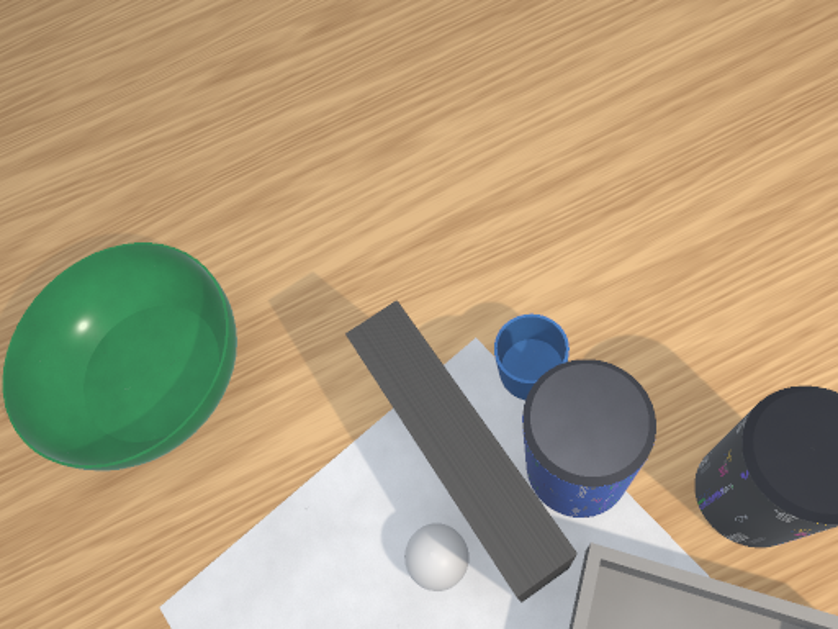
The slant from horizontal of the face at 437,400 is 0 deg.
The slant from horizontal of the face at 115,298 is 47 deg.
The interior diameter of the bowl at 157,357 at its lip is 16.4 cm.
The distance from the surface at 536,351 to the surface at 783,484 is 19.6 cm.
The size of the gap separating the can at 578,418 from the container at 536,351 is 1.6 cm.
